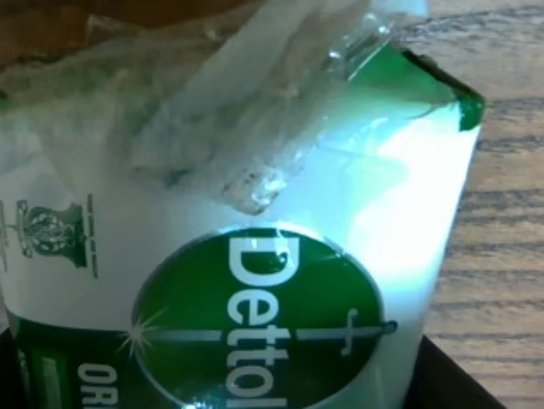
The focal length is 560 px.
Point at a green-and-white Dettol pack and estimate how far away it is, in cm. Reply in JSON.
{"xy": [218, 177], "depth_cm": 5.8}
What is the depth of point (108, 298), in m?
0.062
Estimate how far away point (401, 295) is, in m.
0.063
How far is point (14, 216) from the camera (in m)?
0.061
